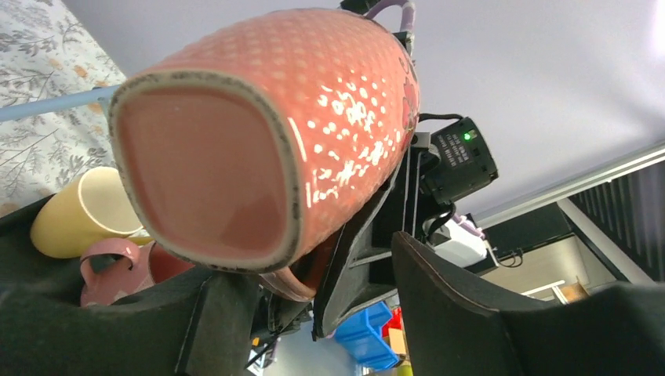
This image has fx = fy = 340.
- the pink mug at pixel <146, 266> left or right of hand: Left
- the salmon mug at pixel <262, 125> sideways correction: Left 1.2 cm
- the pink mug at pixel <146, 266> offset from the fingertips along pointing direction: 8.3 cm
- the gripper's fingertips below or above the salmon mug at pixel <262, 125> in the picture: Below
